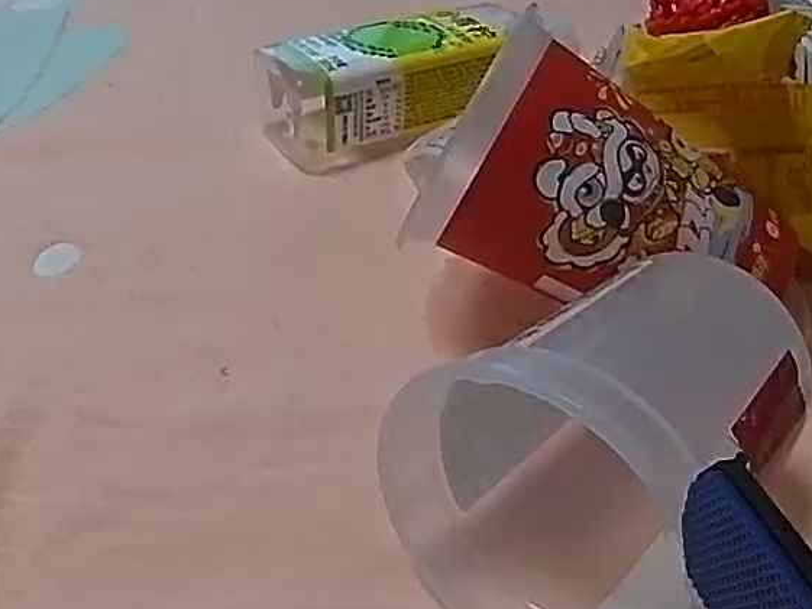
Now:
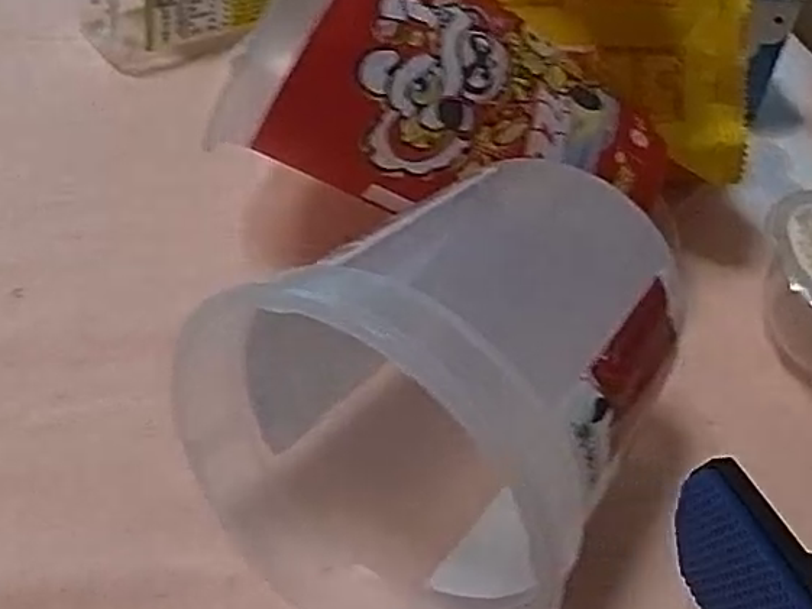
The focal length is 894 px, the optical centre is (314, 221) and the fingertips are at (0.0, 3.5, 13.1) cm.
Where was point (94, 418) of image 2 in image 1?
[301, 482]
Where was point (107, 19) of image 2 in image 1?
[290, 122]
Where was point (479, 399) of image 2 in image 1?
[649, 455]
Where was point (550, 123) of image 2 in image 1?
[697, 220]
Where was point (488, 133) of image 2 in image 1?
[644, 230]
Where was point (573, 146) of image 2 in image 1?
[717, 240]
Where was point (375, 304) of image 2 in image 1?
[559, 377]
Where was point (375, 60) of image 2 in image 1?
[548, 168]
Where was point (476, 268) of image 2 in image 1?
[639, 346]
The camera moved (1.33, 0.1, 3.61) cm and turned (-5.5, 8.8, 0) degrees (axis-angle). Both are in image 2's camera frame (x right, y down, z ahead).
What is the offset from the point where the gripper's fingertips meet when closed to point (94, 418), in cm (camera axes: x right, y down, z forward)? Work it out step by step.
Match in image 1: (301, 482)
Lens distortion: too large to triangulate
Depth ≈ 22.7 cm
Right of the camera ≈ -5.8 cm
Down from the camera ≈ 5.2 cm
From the fingertips = (right, down, depth) - fingertips = (-5.8, 5.2, 22.7) - (0.0, 3.5, 13.1) = (-5.8, 1.7, 9.6) cm
Is that point where the fingertips would close? no
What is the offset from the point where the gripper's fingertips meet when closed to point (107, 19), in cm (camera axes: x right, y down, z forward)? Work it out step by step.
Match in image 1: (290, 122)
Lens distortion: too large to triangulate
Depth ≈ 35.2 cm
Right of the camera ≈ -8.5 cm
Down from the camera ≈ -8.3 cm
From the fingertips = (right, down, depth) - fingertips = (-8.5, -8.3, 35.2) - (0.0, 3.5, 13.1) = (-8.5, -11.8, 22.1) cm
Is that point where the fingertips would close? no
